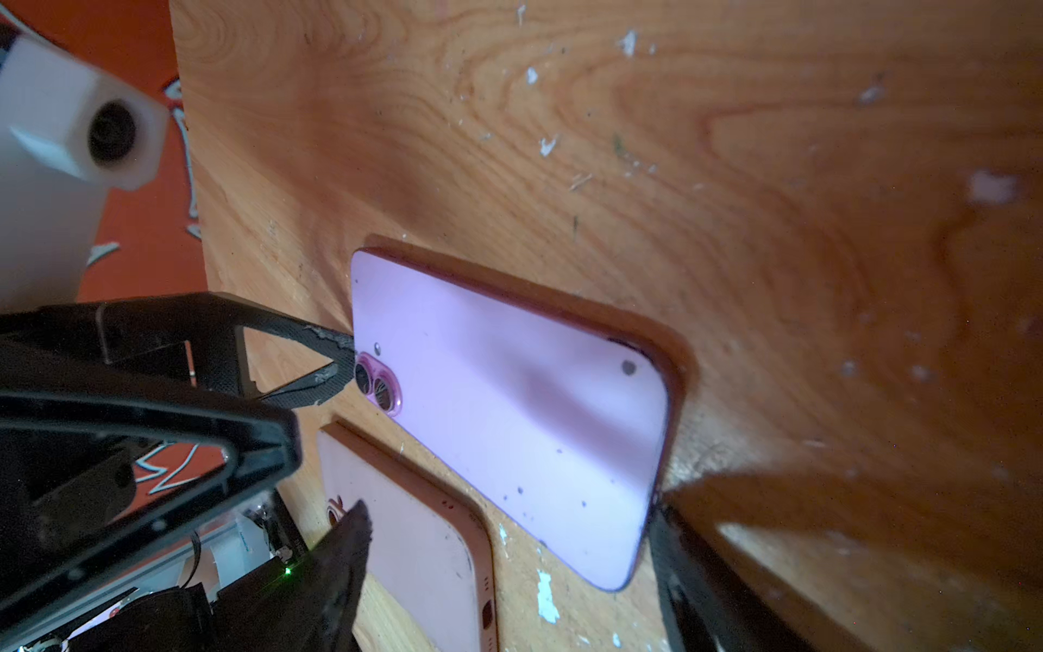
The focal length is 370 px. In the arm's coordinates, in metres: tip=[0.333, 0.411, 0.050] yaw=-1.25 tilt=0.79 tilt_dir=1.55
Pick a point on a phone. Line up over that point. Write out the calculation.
Phone: pixel (530, 399)
Going straight down, the gripper lands at: (553, 483)
Error right in the image ≈ -0.008 m
Error up in the image ≈ 0.023 m
Image right, in the arm's axes = (cos(yaw), sin(yaw)) = (cos(-1.25), sin(-1.25)) = (0.315, -0.949)
Image up, in the arm's axes = (-sin(yaw), cos(yaw)) = (0.949, 0.315)
Move = error right · image right + error up · image up = -0.008 · (0.315, -0.949) + 0.023 · (0.949, 0.315) = (0.019, 0.015) m
Goal = tip + move = (0.333, 0.411) + (0.019, 0.015) = (0.352, 0.426) m
Distance to move = √(0.019² + 0.015²) = 0.024 m
Already lined up (within 0.02 m)? 0.024 ≥ 0.02, so no
